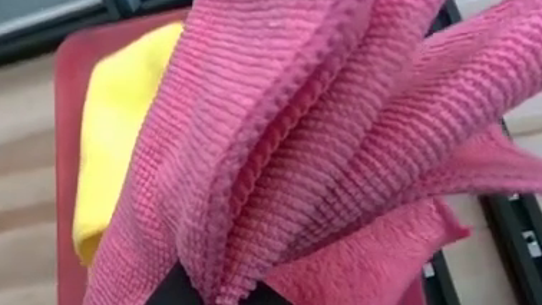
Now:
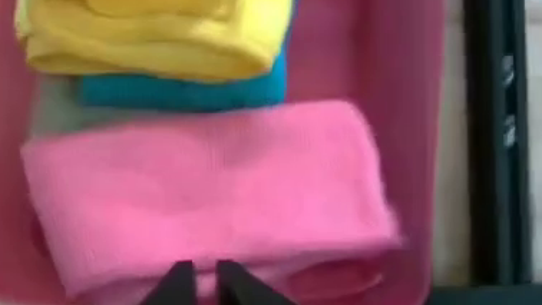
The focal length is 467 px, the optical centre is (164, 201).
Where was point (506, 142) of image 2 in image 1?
[533, 254]
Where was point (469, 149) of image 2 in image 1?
[501, 265]
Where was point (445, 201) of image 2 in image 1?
out of view
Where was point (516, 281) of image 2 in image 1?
out of view
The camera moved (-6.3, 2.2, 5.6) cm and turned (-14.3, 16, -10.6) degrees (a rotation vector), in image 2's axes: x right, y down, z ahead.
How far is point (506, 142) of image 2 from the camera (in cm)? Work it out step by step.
In image 1: (533, 254)
Lens distortion: small
Corrected for the turn = (533, 254) rotated by (14.3, -16, 10.6) degrees = (350, 183)
Disparity in x = 350 - 506 = -156 px
Pixels from centre = 350 - 164 = 186 px
Depth = (focal length * move right - pixels from centre * move ahead) / disparity = (467 * (-6.3) - 186 * 5.6) / (-156) = (-2942.1 - 1041.6) / (-156) = -3983.7 / (-156) = 25.5 cm
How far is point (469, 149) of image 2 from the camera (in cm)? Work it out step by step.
In image 1: (501, 265)
Lens distortion: small
Corrected for the turn = (501, 265) rotated by (14.3, -16, 10.6) degrees = (325, 188)
Disparity in x = 325 - 469 = -144 px
Pixels from centre = 325 - 164 = 161 px
Depth = (focal length * move right - pixels from centre * move ahead) / disparity = (467 * (-6.3) - 161 * 5.6) / (-144) = (-2942.1 - 901.6) / (-144) = -3843.7 / (-144) = 26.7 cm
